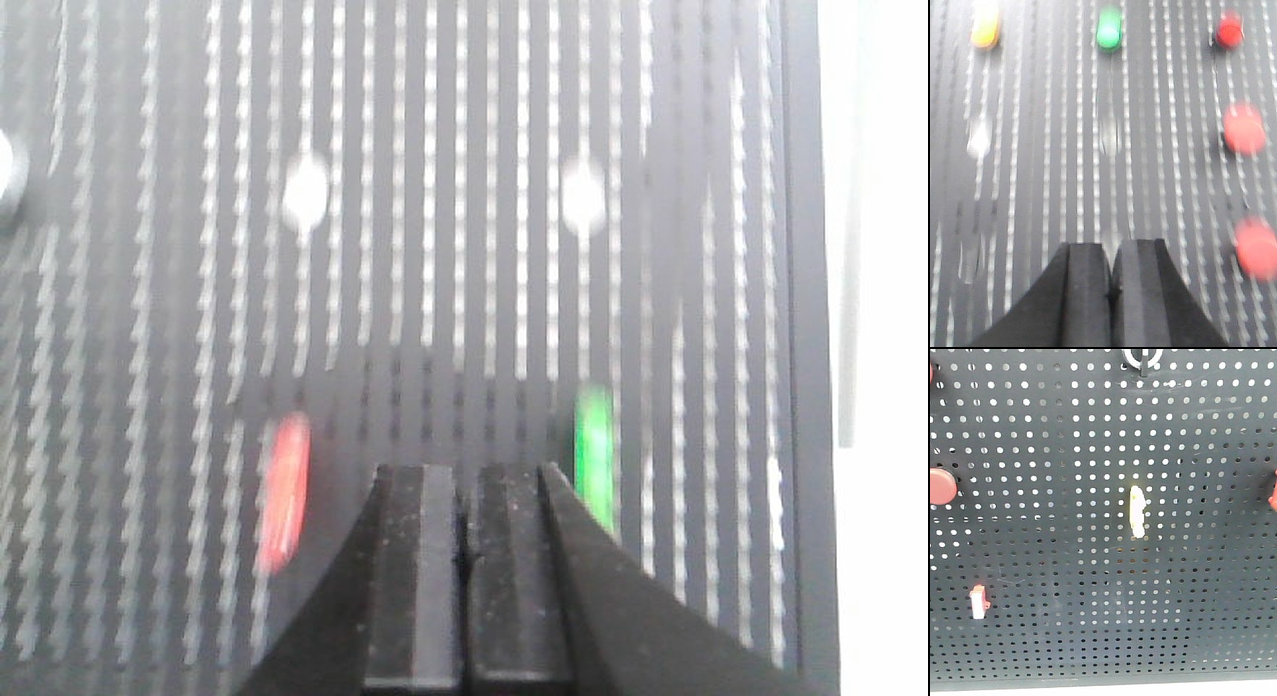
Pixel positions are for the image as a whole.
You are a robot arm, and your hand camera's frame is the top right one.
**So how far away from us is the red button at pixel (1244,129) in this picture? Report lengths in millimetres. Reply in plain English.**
371 millimeters from the camera.

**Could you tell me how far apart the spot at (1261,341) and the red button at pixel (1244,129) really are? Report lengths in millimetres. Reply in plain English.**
Just about 187 millimeters.

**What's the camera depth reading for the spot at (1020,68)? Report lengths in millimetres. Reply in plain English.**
Close to 428 millimeters.

